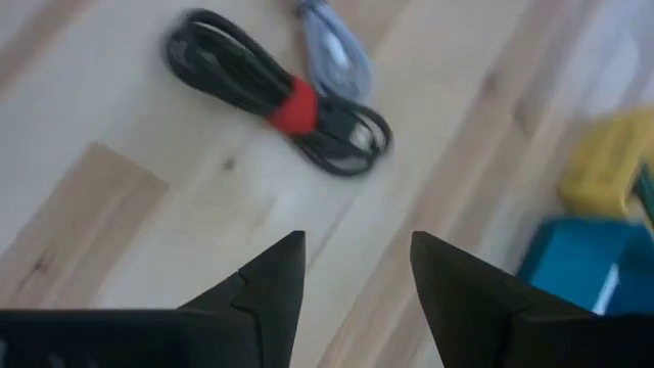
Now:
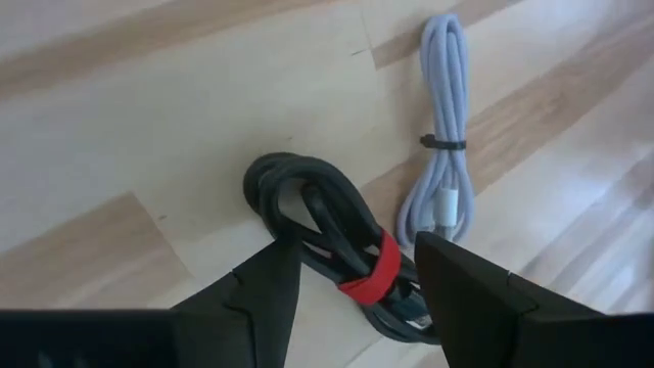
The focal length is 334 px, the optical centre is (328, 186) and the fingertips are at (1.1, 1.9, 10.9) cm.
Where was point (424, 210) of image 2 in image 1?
[323, 64]
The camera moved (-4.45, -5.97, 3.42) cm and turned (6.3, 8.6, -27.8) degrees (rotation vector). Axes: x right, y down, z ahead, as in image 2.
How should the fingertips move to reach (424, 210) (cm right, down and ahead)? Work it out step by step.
Match in image 1: (323, 64)
Lens distortion: small
With the camera's turn undone = (323, 64) rotated by (-6.3, -8.6, 27.8) degrees = (323, 102)
Disparity in y = 102 - 210 = -108 px
Pixels from centre = 102 - 186 = -84 px
Depth = (focal length * move down - pixels from centre * move ahead) / disparity = (334 * (-5.97) - (-84) * 3.42) / (-108) = (-1993.98 - (-287.28)) / (-108) = -1706.7 / (-108) = 15.8 cm
Right of the camera = (x - centre x) * depth / focal length = (424 - 328) * 15.8 / 334 = 4.5 cm
Down from the camera = (y - centre y) * depth / focal length = (210 - 186) * 15.8 / 334 = 1.1 cm
Offset = (right, down, depth) - fingertips = (4.5, 1.1, 15.8) - (1.1, 1.9, 10.9) = (3.4, -0.8, 4.9) cm
Between the fingers? no
